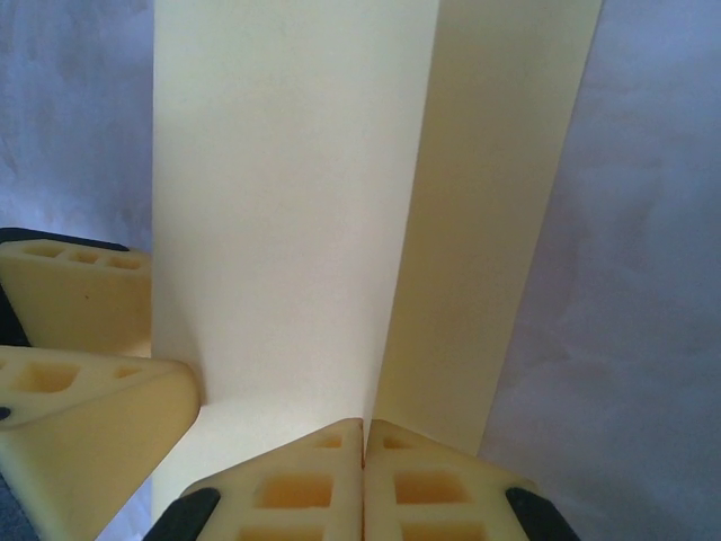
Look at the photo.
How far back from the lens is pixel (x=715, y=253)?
6.2 centimetres
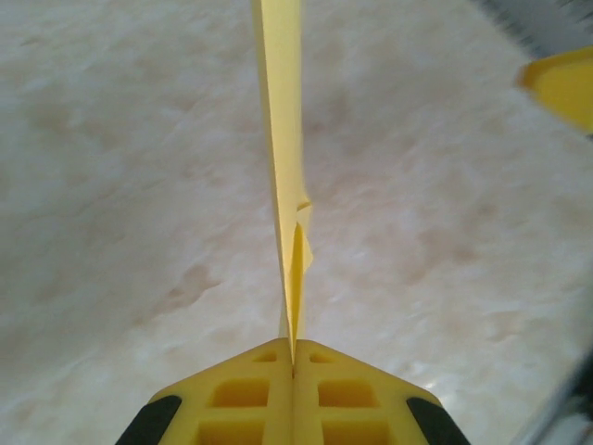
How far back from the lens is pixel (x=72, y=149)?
34.2 centimetres
